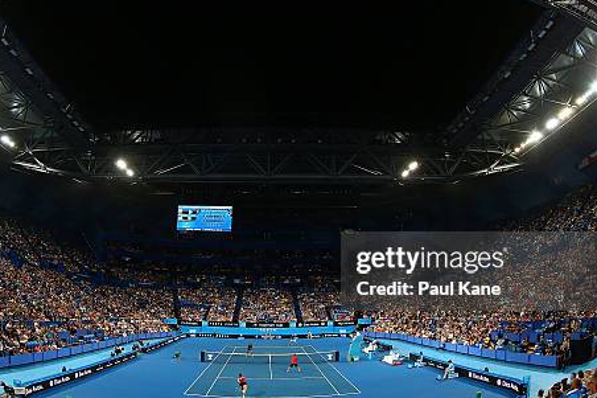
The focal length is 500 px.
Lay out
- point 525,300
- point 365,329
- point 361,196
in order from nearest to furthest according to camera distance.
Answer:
1. point 525,300
2. point 365,329
3. point 361,196

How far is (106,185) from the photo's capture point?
51.4m

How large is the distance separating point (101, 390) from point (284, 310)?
3602 cm

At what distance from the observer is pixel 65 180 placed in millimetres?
45382

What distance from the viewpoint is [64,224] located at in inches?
2019

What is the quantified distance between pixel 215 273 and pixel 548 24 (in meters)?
50.4

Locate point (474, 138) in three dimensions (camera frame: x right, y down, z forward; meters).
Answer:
(11.10, -3.86, 32.02)

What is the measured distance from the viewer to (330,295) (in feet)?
198

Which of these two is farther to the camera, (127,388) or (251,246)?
(251,246)

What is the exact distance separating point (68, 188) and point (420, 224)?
38347 millimetres

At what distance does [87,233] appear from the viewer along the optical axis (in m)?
55.3

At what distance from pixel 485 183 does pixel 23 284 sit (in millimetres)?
39138

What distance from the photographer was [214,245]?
6389 centimetres

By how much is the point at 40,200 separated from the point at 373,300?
36.6 meters

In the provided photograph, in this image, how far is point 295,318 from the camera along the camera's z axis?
2196 inches

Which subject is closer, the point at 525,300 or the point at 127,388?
the point at 127,388

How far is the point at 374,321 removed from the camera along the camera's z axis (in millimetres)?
51174

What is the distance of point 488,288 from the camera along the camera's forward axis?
41.6 meters

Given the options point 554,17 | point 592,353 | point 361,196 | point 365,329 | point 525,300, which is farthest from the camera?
point 361,196

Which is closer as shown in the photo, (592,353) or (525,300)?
(592,353)

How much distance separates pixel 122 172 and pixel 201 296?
23390 mm

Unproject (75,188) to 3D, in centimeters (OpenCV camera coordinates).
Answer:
(-2212, -104, 4806)

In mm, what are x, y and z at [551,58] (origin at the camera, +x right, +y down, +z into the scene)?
(11263, -6269, 22719)
